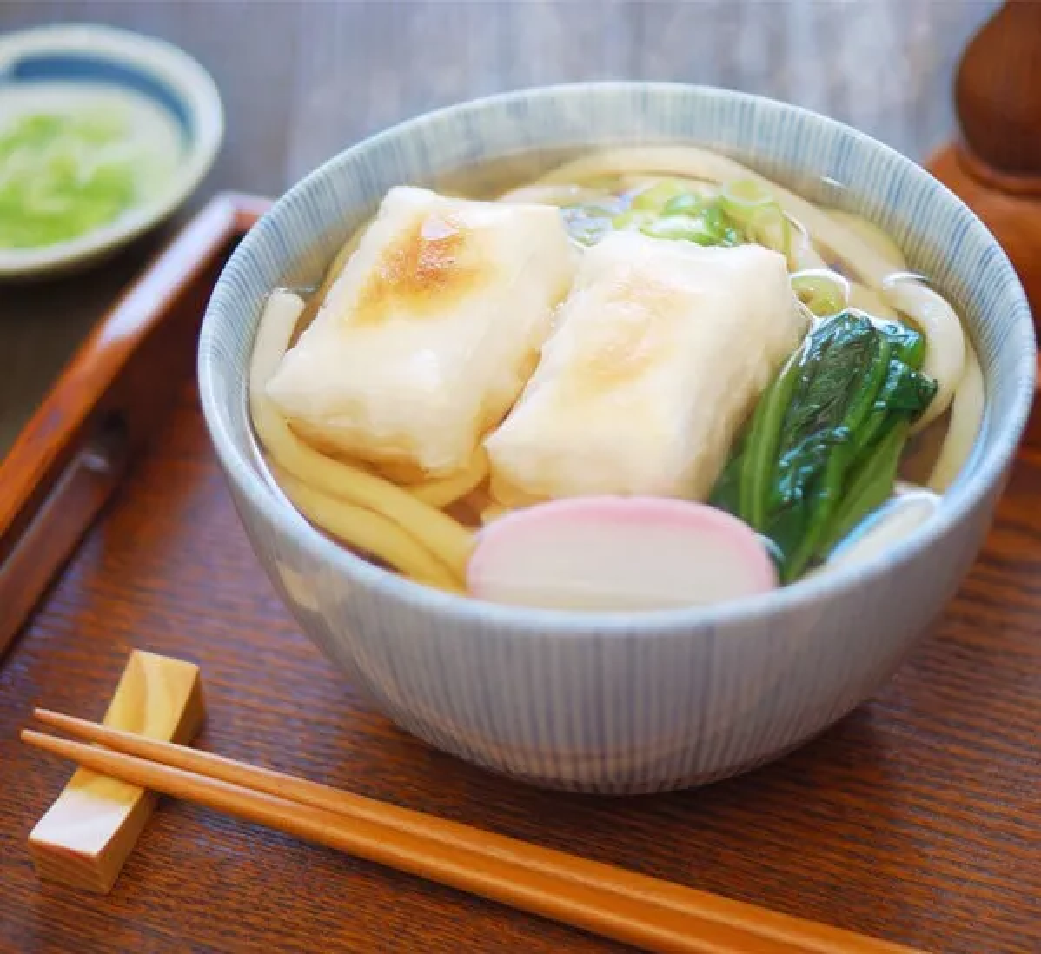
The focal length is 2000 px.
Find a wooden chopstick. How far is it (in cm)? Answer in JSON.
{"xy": [454, 850], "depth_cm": 35.7}
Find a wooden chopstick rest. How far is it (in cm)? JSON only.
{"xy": [105, 800], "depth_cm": 37.5}
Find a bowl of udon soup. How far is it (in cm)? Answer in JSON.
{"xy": [617, 424], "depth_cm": 34.3}
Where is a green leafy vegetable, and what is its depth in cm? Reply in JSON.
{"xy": [826, 437], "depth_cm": 36.4}
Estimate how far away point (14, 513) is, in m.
0.415
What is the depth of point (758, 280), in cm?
36.9
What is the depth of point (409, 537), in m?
0.366
